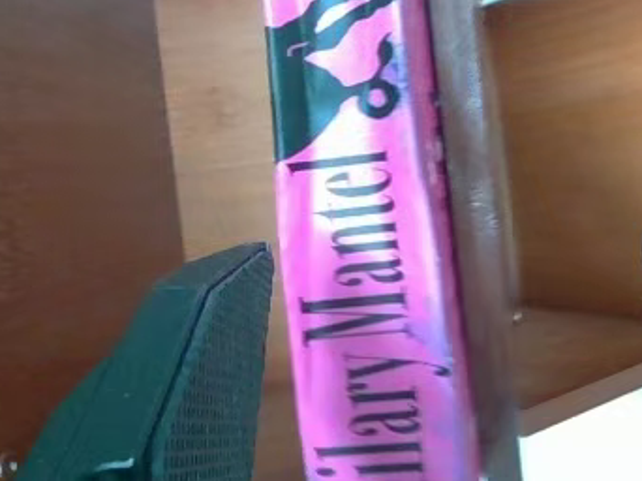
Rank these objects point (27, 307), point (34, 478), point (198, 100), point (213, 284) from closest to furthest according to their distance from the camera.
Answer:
1. point (34, 478)
2. point (213, 284)
3. point (27, 307)
4. point (198, 100)

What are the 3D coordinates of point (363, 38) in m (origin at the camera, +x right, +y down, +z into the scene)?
(0.006, -0.030, 0.108)

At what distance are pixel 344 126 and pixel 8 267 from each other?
0.457ft

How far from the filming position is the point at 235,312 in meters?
0.097

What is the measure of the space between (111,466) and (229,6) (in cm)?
24.2

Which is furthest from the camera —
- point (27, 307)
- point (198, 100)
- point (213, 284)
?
point (198, 100)

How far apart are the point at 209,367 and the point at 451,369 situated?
0.042m

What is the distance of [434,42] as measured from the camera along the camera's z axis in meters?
0.116

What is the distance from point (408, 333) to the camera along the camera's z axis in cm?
10.7

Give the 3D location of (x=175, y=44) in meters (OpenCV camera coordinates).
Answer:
(-0.055, -0.075, 0.287)

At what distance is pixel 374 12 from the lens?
4.25 inches

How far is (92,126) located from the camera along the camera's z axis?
250mm

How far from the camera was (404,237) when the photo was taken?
0.351ft

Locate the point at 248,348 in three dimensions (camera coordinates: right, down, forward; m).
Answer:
(-0.010, 0.015, 0.104)

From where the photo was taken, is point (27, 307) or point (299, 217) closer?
point (299, 217)

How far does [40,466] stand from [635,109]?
302mm

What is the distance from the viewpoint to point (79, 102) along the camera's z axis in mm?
243

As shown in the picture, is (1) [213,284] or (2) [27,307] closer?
(1) [213,284]

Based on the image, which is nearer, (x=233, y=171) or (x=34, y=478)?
(x=34, y=478)

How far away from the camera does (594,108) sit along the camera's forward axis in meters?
0.329

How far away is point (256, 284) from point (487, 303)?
0.036m

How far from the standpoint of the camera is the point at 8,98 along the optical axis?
21.1 cm
